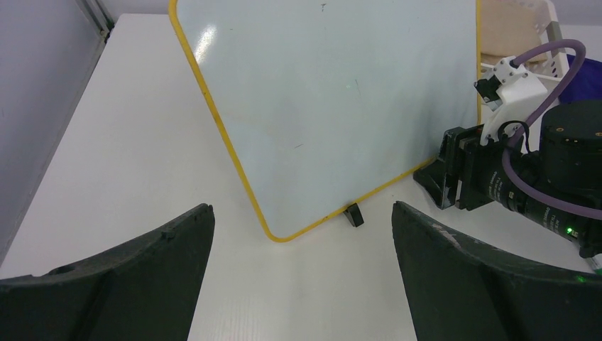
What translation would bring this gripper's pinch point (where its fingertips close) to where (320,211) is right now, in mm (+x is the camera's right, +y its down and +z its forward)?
(20, 30, 226)

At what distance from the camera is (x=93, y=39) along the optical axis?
602 millimetres

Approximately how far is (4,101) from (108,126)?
0.421 ft

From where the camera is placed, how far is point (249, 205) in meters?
0.414

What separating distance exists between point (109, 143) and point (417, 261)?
0.487 meters

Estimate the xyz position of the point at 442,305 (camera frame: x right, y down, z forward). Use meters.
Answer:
(0.042, 0.042, 0.094)

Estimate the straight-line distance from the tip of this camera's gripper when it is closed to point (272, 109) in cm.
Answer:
17.4

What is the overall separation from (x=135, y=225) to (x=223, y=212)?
114mm

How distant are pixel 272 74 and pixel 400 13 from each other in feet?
0.487

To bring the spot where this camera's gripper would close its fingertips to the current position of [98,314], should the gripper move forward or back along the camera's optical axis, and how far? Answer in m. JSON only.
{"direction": "back", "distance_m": 0.084}

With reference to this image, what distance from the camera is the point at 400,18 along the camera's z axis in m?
0.315

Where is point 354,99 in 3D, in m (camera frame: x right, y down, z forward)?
(0.052, -0.077, 0.331)

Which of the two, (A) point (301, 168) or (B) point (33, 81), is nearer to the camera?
(A) point (301, 168)

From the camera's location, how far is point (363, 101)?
33.5 cm

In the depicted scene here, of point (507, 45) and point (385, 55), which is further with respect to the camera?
point (507, 45)

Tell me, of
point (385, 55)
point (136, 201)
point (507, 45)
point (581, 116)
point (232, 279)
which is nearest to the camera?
point (581, 116)

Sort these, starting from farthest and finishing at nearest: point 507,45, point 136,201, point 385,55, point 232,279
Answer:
point 507,45 > point 136,201 > point 232,279 > point 385,55

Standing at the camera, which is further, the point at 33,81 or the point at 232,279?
the point at 33,81

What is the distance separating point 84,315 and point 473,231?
438 mm

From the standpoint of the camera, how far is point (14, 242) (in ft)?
1.255

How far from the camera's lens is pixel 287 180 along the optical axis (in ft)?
1.109

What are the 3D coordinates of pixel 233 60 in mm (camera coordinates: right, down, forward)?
(-64, -98, 271)

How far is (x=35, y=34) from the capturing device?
1.562 ft

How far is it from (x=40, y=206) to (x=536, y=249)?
65.9 cm

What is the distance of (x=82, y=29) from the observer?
578 mm

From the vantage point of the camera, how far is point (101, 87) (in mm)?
511

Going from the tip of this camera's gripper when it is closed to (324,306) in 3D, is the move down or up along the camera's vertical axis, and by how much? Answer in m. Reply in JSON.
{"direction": "down", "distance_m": 0.138}
